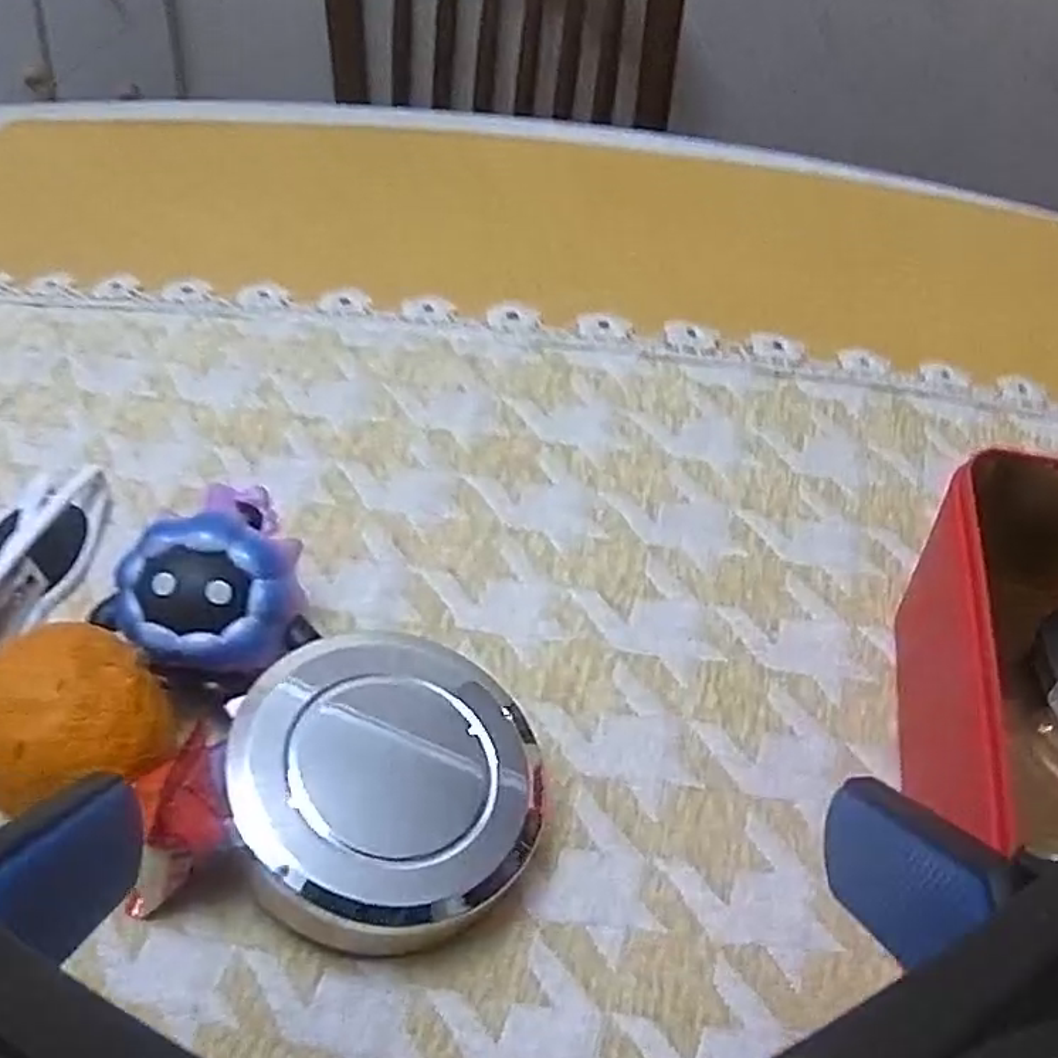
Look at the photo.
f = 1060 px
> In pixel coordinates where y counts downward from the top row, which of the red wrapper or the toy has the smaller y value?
the toy
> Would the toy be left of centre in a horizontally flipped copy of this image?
no
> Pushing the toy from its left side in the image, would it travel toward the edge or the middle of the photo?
the middle
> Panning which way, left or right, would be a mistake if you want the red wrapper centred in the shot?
right
